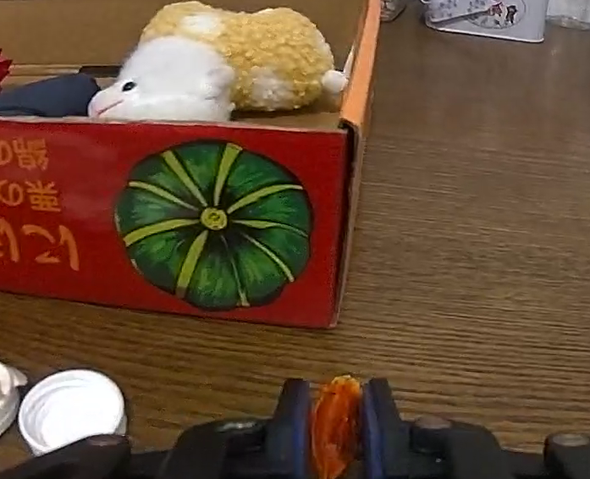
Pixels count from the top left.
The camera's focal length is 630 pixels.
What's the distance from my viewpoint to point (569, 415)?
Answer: 170 mm.
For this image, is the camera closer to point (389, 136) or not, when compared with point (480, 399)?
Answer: Nope.
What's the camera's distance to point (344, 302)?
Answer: 213 mm.
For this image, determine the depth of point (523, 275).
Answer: 227 mm.
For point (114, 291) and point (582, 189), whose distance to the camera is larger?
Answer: Point (582, 189).
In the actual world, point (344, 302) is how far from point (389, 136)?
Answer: 137 mm.
